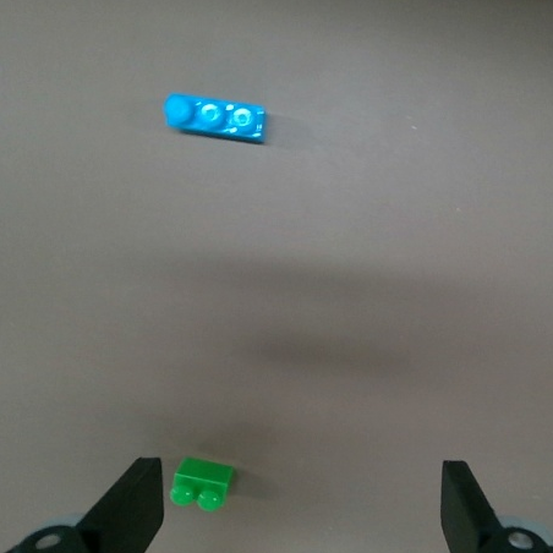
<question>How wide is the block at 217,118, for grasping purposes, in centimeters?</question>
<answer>3.7</answer>
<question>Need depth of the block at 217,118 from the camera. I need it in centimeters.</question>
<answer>46.4</answer>
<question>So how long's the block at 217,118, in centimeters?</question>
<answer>9.8</answer>
